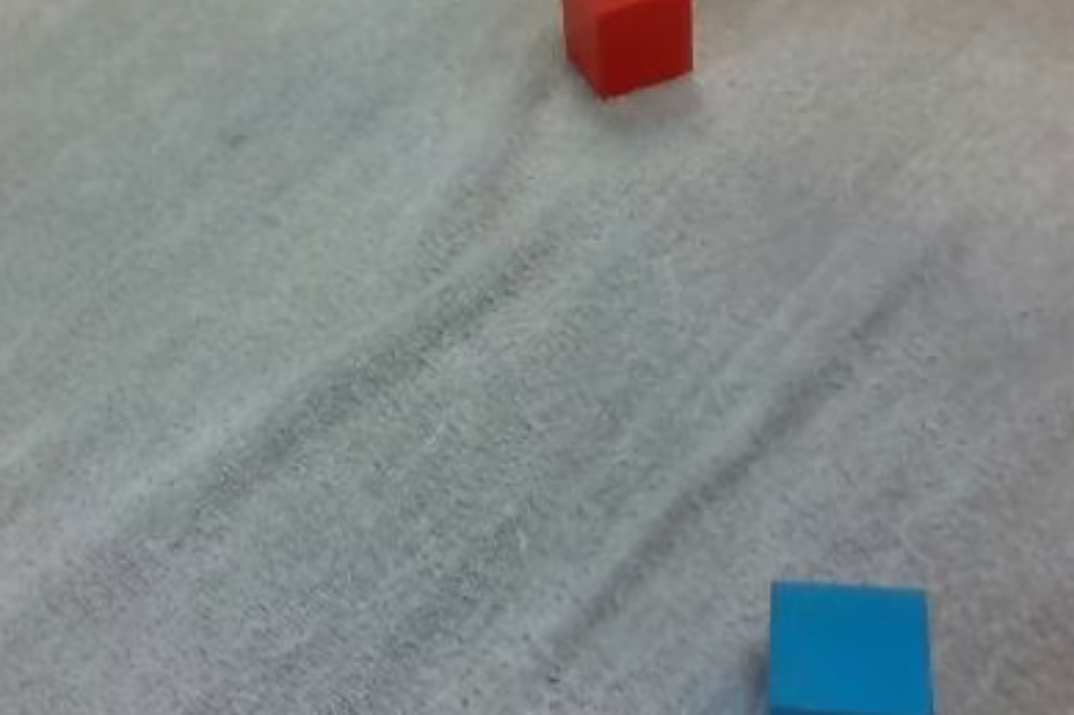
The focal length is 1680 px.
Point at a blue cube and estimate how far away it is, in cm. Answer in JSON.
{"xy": [848, 672], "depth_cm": 41.9}
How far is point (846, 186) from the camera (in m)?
0.601
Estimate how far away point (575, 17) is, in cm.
65.1
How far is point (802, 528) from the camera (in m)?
0.498
